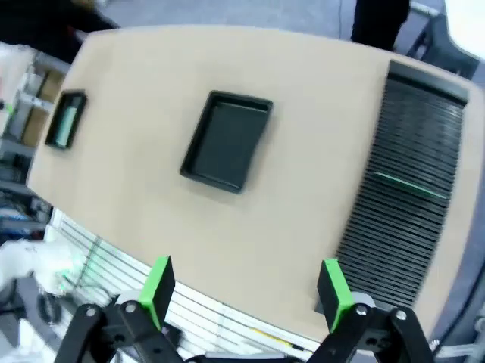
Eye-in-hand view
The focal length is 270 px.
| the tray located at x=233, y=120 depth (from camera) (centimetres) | 54.2 |
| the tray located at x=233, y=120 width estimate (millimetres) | 123 |
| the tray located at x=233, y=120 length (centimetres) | 18.9 |
